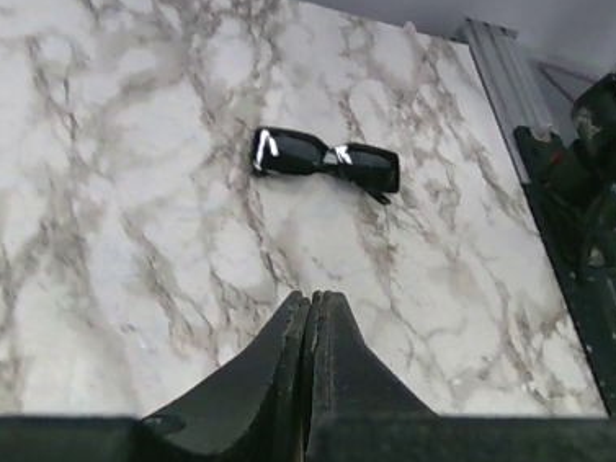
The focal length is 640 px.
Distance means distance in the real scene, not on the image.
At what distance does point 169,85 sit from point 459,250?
1.055ft

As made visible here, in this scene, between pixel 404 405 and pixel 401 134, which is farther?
pixel 401 134

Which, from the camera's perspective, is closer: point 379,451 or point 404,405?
point 379,451

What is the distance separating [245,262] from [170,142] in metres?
0.135

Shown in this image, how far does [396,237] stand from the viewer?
60.1 cm

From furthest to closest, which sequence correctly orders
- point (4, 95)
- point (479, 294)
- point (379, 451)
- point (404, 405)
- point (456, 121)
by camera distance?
point (456, 121) → point (479, 294) → point (4, 95) → point (404, 405) → point (379, 451)

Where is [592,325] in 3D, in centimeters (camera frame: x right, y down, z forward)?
(28.3, 9.4, 62.2)

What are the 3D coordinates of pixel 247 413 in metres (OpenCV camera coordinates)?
(-0.007, 0.022, 0.079)

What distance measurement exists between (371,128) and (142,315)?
332 millimetres

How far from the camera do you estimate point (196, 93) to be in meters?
0.623

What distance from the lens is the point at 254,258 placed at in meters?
0.531

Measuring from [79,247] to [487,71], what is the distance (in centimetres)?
58.0

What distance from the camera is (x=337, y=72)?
2.366ft

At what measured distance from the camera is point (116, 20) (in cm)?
64.6

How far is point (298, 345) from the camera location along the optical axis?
10.8 cm

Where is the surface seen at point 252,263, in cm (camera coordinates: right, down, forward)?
(-4.5, 2.7, 52.9)

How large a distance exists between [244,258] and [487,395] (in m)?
0.233

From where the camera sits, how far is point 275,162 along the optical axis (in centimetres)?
56.9

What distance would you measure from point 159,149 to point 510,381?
36.6 centimetres

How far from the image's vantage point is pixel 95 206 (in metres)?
0.509

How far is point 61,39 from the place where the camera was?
0.602 meters

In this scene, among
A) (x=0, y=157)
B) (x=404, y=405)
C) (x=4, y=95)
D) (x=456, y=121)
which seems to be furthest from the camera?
(x=456, y=121)
